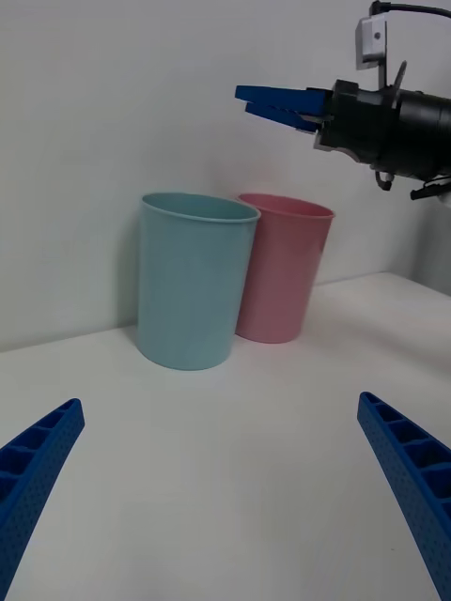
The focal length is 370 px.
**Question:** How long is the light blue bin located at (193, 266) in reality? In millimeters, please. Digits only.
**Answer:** 260

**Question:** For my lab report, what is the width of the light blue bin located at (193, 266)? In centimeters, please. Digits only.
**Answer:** 13.6

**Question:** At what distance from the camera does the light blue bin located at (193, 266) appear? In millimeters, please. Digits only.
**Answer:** 438

